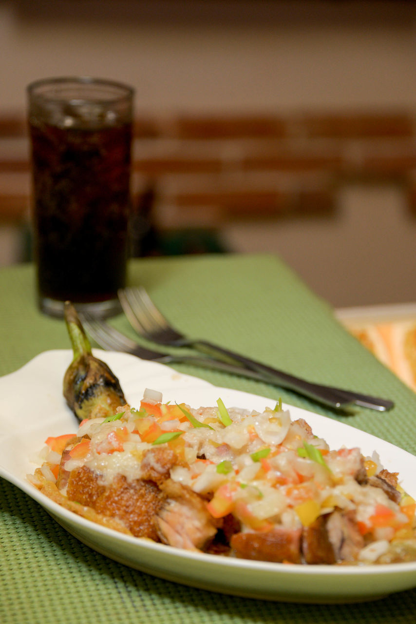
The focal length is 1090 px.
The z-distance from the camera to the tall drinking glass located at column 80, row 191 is 0.685 m.
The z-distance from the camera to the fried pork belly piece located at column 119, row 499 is 0.460 m.
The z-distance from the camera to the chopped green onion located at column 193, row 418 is 0.488 m.
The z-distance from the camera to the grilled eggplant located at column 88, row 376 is 0.548 m.
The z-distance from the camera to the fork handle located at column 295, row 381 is 0.613 m.
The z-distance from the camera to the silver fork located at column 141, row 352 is 0.656 m.
